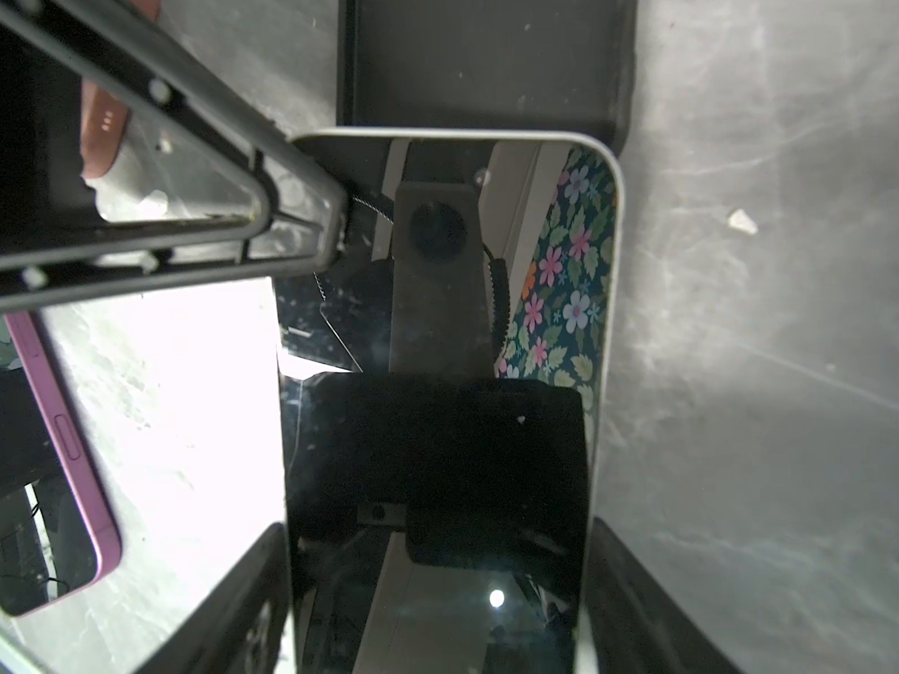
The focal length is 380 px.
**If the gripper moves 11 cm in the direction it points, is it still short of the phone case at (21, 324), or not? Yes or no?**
No

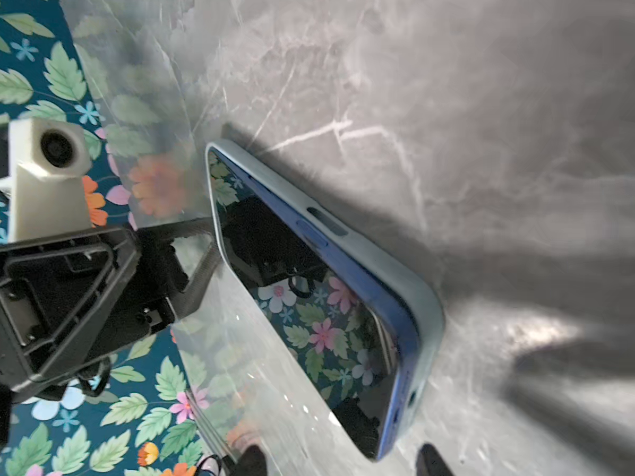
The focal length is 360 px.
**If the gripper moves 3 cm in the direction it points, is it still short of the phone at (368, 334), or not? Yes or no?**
Yes

